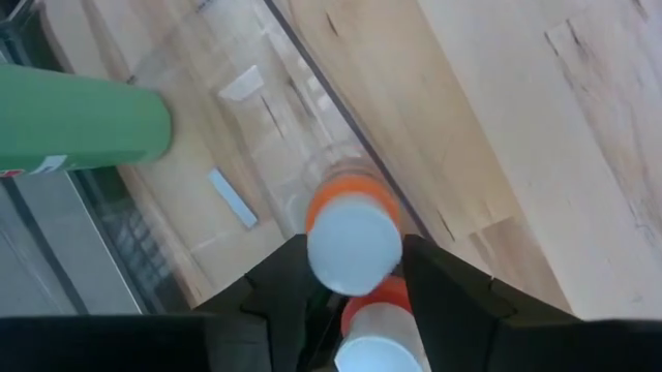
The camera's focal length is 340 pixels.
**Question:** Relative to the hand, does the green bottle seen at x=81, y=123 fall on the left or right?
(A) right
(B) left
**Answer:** B

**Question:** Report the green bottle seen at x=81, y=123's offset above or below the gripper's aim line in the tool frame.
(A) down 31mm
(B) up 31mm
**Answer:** B

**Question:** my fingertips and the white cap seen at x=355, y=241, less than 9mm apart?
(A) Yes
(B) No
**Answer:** B

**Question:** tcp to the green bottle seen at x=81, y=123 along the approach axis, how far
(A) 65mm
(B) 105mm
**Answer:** A

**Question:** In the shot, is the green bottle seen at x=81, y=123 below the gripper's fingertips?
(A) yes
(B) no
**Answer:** B

